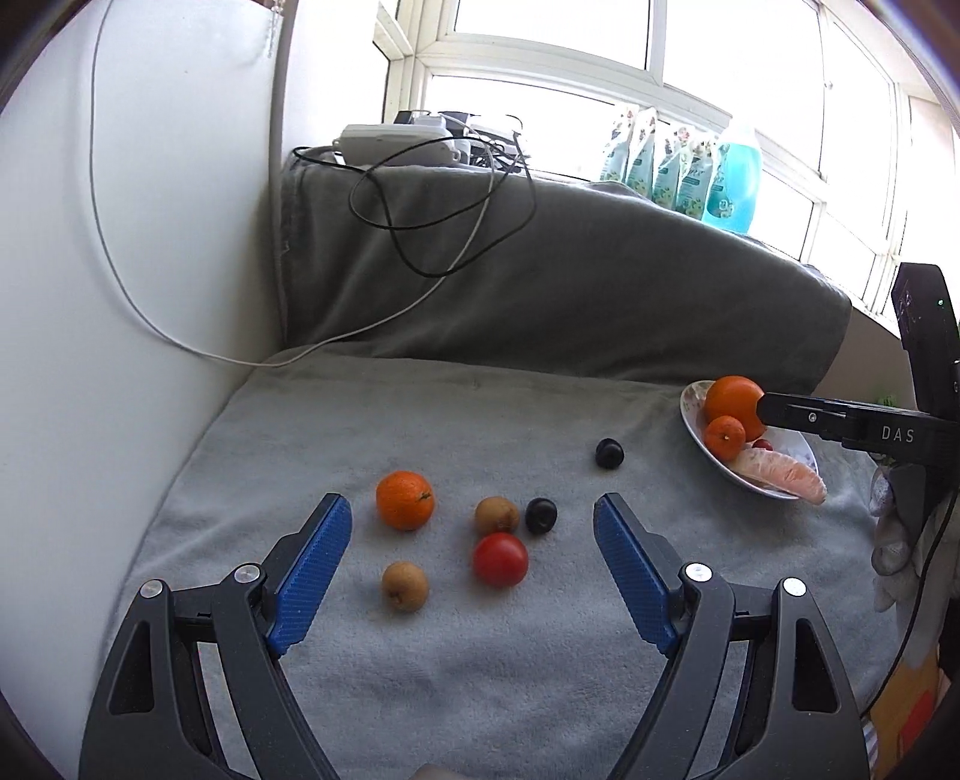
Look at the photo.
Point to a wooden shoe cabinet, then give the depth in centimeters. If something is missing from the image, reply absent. absent
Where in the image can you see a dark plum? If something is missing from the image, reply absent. (540, 515)
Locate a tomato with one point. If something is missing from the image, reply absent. (500, 560)
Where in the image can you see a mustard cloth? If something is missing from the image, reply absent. absent
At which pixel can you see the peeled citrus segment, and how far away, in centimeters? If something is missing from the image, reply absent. (780, 474), 24.1 cm
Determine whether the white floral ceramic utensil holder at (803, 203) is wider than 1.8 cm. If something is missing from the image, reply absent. absent
